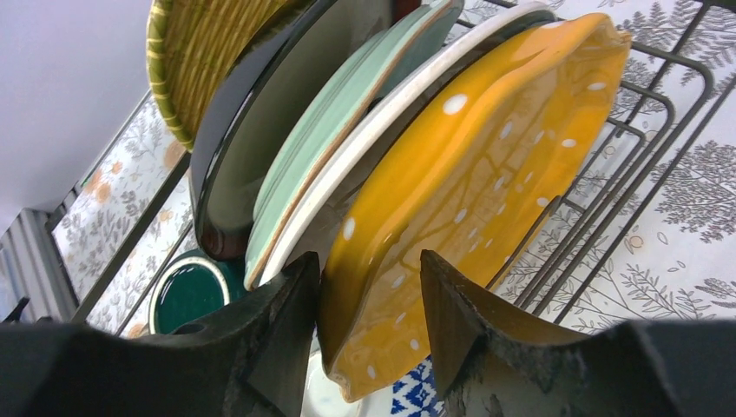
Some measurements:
Relative to the camera, the surface at (328, 32) sits at a depth of 0.149 m.
Taking depth into account, the surface at (272, 36) and the yellow dotted plate near (469, 174) are 0.102 m apart.
Measured from the camera, the surface at (272, 36) is 0.142 m away.
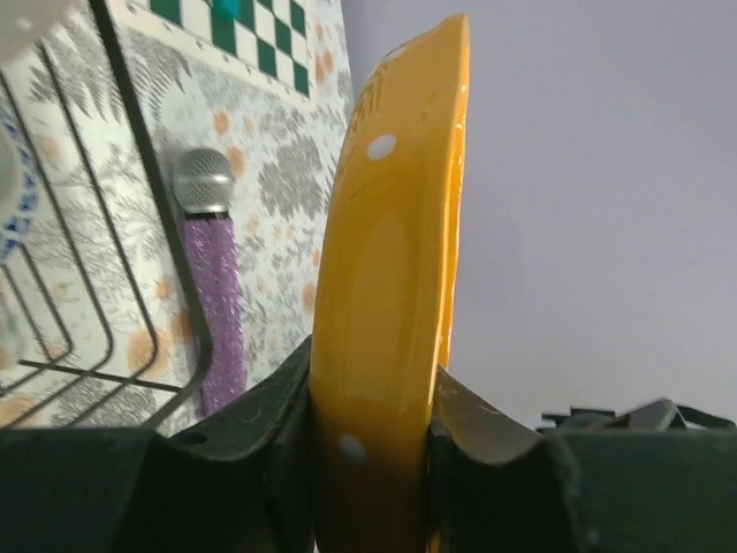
Relative to the camera, the surface at (614, 123) sits at a depth of 0.684 m.
Taking depth into account, the glittery purple cylinder near (215, 310) and the surface at (438, 108) are 0.354 m apart.
Measured from the camera, the glittery purple cylinder near (215, 310) is 0.415 m away.
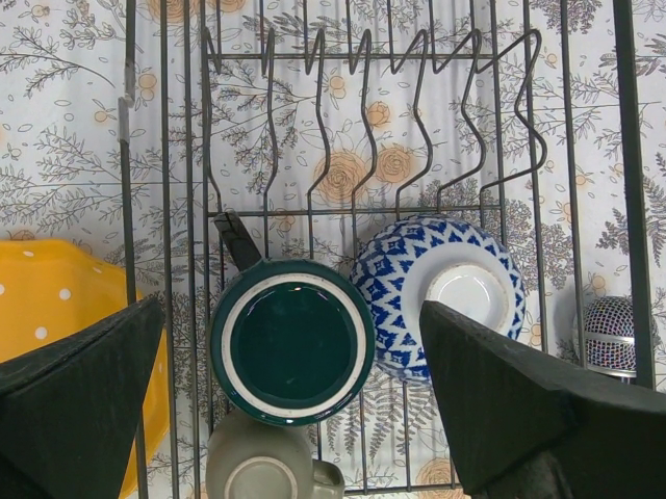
Relative to the camera, the dark teal mug near (292, 341) sits at a depth of 0.212 m.
Taking depth into account, the small greyish cup near (261, 468) and the dark teal mug near (292, 341) are 0.081 m apart.
Measured from the camera, the small greyish cup near (261, 468) is 0.237 m away.
